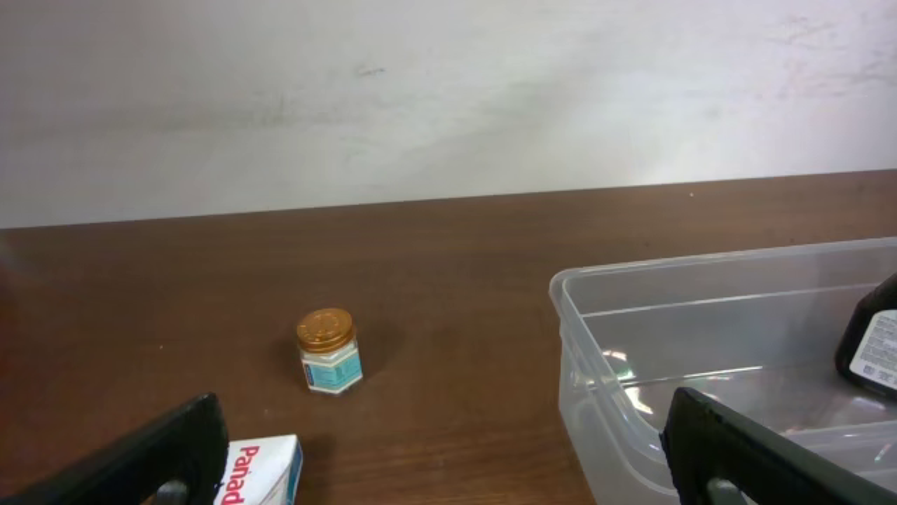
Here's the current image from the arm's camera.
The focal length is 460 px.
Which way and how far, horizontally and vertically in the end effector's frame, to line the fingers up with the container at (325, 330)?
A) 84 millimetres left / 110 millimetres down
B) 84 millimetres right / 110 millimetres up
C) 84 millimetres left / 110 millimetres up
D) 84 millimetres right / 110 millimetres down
A

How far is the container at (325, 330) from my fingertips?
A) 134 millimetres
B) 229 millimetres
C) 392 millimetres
B

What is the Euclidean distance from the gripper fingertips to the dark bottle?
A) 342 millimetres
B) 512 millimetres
A

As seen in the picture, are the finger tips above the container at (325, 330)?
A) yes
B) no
B

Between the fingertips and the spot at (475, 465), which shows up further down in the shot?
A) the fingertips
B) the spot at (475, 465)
B

